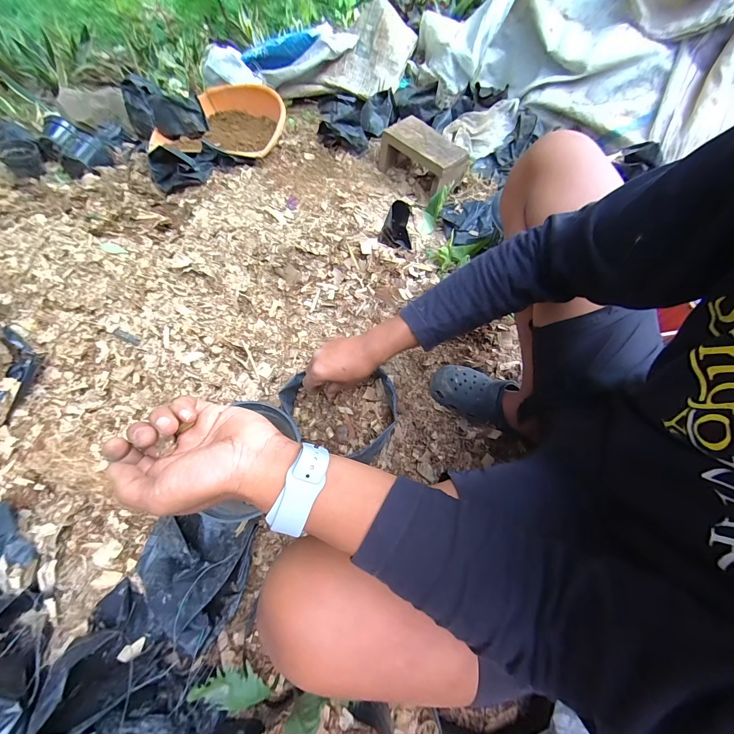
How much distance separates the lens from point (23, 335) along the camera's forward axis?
0.577m

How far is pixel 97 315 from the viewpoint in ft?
2.038

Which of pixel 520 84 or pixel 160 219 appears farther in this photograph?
pixel 520 84

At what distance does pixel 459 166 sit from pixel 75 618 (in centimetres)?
128.6

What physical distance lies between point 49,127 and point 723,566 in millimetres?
1886

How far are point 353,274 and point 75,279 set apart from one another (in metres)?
0.544

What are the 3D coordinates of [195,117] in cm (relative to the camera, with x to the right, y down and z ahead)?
(-55.4, -80.6, 101.9)

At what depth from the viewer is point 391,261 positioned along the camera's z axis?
75.3cm

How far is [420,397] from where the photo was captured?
656 mm

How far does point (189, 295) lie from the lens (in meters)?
0.665

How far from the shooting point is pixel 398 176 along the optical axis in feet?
3.388

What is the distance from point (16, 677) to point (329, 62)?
5.949 ft

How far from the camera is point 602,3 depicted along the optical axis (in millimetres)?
923

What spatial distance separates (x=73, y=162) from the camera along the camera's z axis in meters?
1.015

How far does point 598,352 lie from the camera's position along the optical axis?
0.432 metres

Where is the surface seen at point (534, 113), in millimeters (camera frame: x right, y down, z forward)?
(499, -753, 938)

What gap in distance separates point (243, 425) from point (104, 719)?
0.485 meters

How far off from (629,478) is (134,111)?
179.7cm

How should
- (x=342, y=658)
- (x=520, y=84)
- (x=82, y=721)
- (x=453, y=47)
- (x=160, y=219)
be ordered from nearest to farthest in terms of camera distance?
1. (x=342, y=658)
2. (x=82, y=721)
3. (x=160, y=219)
4. (x=520, y=84)
5. (x=453, y=47)

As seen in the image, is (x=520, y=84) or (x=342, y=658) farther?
(x=520, y=84)

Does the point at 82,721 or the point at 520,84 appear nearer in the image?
the point at 82,721

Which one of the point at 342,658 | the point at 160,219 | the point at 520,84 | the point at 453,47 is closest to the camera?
the point at 342,658

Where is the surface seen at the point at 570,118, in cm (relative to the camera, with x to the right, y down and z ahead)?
(58.8, -71.8, 91.4)
